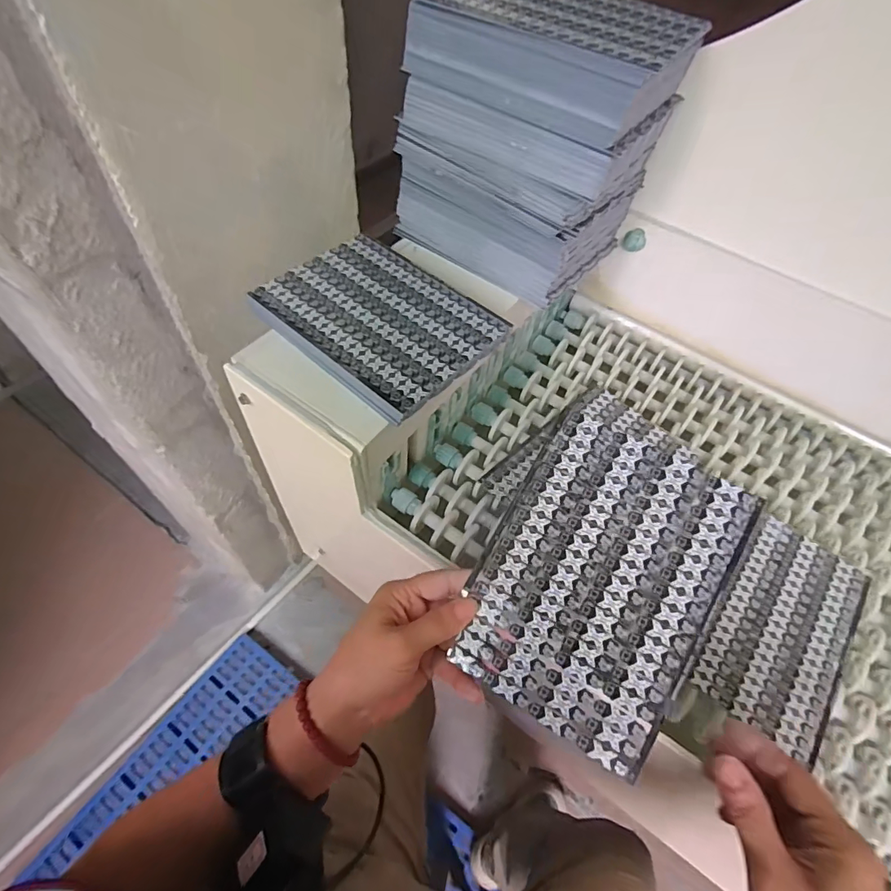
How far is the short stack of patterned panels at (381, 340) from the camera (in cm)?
44.0
